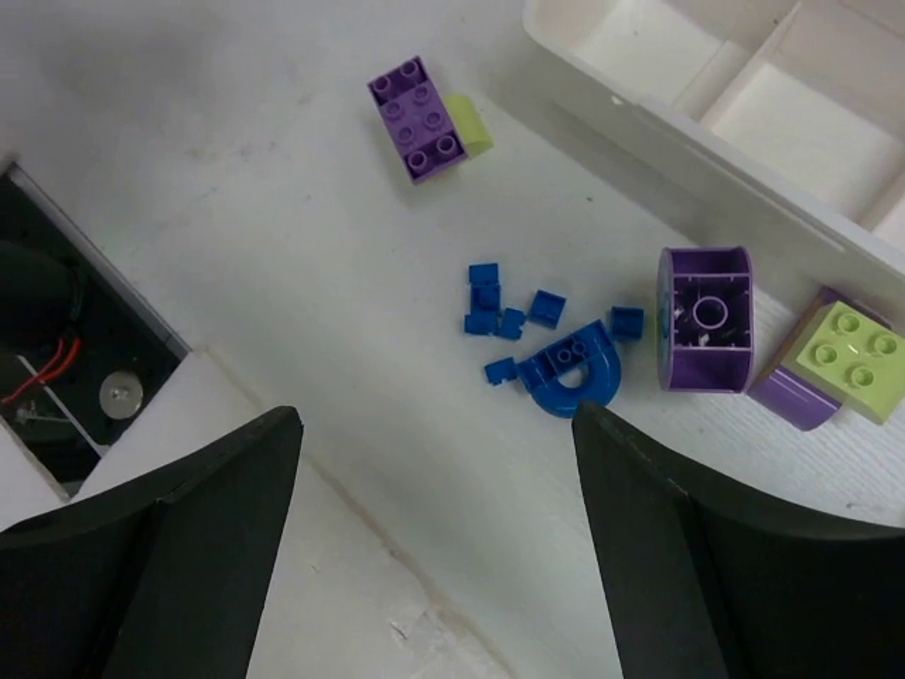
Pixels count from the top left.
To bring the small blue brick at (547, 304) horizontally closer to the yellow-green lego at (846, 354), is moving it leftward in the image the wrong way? Yes.
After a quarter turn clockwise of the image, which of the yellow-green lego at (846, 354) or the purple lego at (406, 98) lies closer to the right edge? The purple lego.
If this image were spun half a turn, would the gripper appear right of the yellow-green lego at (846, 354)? Yes.
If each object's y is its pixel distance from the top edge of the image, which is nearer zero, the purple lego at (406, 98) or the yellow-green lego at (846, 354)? The purple lego.
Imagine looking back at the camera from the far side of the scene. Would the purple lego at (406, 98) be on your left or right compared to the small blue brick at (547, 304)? Right.
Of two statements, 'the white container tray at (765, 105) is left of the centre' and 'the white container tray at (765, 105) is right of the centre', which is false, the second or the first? The first.
